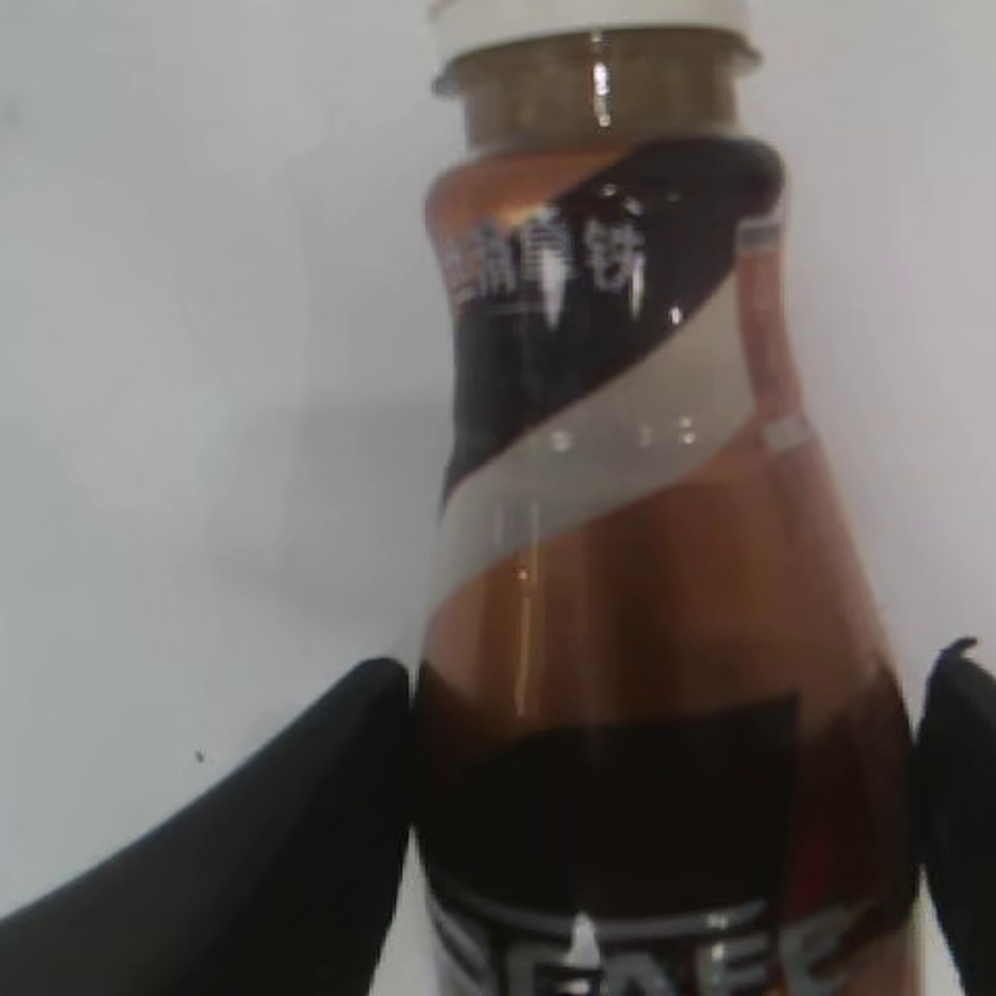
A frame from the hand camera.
[request] Distance between end-effector fingertips and the bottle? Give it in metres. Roughly is fine.
[reply] Something like 0.03 m.
